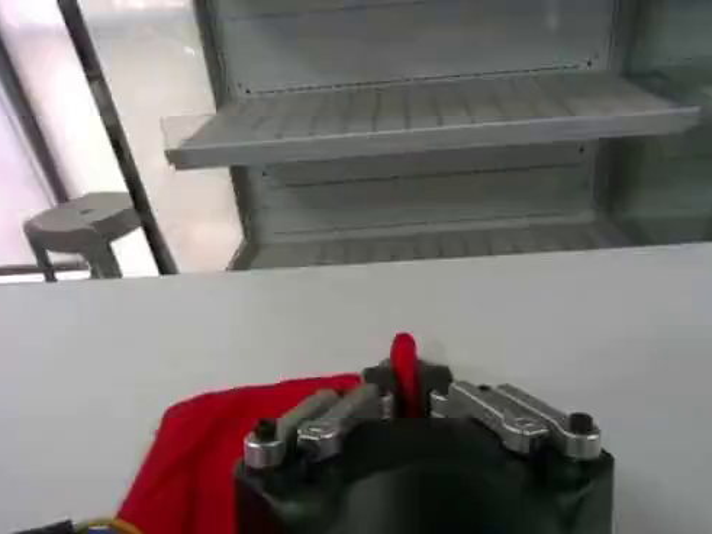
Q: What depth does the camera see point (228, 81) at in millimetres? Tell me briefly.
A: 1156 millimeters.
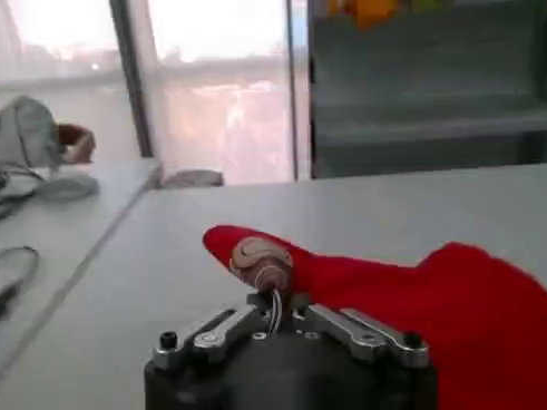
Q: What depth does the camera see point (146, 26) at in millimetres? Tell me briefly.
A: 1534 millimeters.
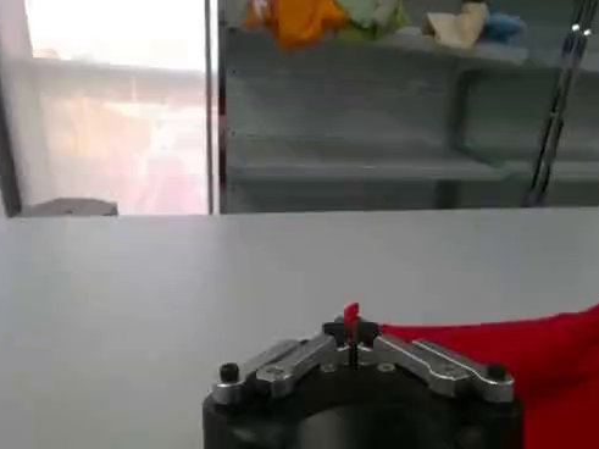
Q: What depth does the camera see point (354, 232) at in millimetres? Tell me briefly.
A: 511 millimeters.
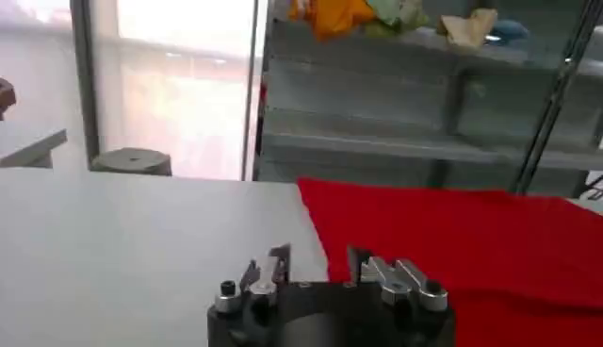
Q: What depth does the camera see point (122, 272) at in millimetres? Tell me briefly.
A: 236 millimeters.
